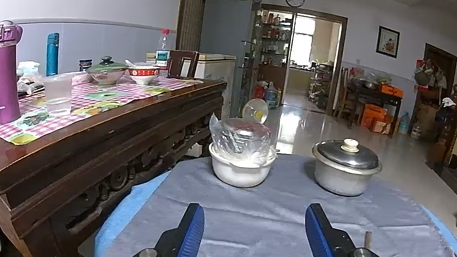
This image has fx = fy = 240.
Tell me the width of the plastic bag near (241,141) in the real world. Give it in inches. about 6.2in
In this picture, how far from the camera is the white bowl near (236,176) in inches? about 23.6in
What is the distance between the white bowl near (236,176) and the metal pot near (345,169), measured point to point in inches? about 11.2in
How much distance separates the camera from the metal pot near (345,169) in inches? about 23.5in
